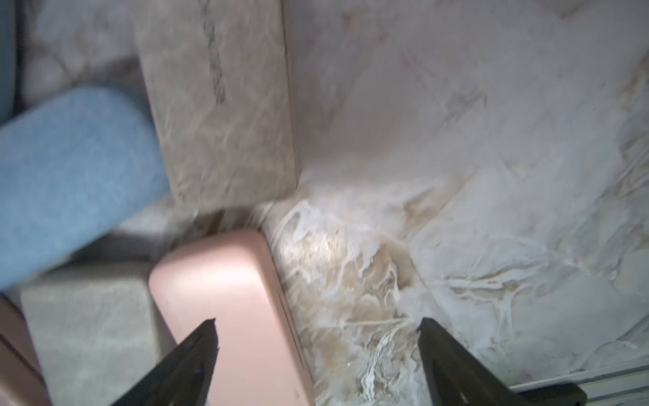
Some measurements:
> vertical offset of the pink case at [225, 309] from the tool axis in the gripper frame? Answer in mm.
30 down
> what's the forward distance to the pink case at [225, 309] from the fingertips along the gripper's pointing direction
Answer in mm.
35
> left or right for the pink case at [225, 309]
left
